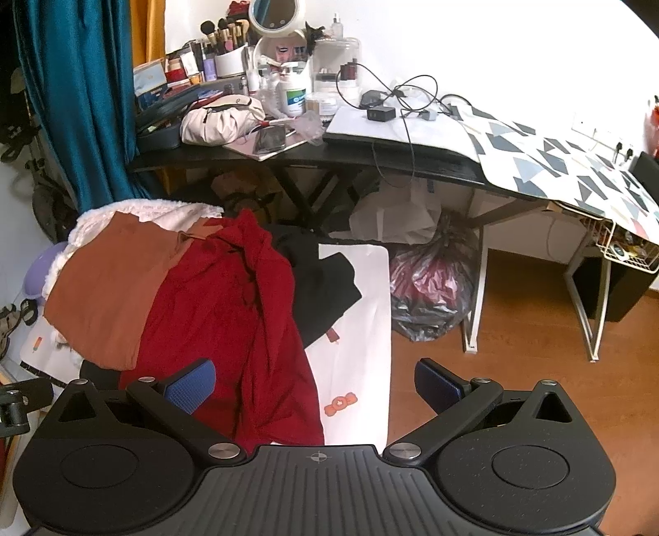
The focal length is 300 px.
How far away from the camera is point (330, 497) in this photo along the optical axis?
0.148ft

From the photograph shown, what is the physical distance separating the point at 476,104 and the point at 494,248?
0.760 metres

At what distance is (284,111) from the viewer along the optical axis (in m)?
0.856

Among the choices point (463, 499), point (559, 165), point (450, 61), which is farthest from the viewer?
point (450, 61)

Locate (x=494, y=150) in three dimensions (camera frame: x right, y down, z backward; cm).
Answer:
(49.2, -37.7, -68.5)

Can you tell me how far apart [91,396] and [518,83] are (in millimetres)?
1290

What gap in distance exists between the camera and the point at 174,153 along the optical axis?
2.562 ft

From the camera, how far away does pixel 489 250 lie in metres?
1.413

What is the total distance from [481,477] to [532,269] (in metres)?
1.751

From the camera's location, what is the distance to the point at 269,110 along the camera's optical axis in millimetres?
859

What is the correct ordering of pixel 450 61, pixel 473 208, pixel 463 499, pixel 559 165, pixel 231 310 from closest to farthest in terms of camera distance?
pixel 463 499, pixel 231 310, pixel 559 165, pixel 450 61, pixel 473 208

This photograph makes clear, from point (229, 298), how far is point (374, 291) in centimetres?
31.7

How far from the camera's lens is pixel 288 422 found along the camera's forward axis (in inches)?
19.26

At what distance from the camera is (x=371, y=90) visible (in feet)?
3.085

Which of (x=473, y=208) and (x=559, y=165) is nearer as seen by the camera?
(x=559, y=165)

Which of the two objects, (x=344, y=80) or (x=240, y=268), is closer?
(x=240, y=268)

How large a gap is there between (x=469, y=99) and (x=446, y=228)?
0.509 metres

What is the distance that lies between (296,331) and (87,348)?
0.411m

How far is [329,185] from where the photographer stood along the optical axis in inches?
50.02

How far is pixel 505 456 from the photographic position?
4.9 cm

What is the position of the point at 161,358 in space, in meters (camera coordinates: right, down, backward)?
(-0.250, 0.114, -0.455)

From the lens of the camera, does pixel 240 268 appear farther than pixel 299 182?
No

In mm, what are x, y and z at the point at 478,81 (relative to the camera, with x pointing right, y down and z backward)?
(582, -732, -804)
